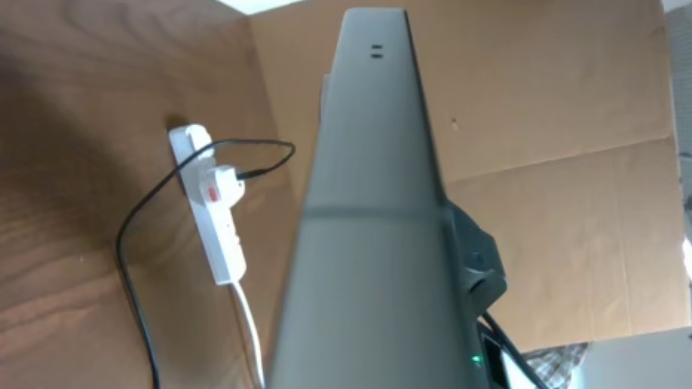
Tell me the distance between the camera and the cardboard wall at (565,119). (Unit: cm) 91.9 centimeters
What's the depth to the spot at pixel (69,34) (cm)? 48.2 centimeters
Give an estimate of the distance between the spot at pixel (43,100) and the cardboard wall at (565,119). (Unit: cm) 84.1 centimeters
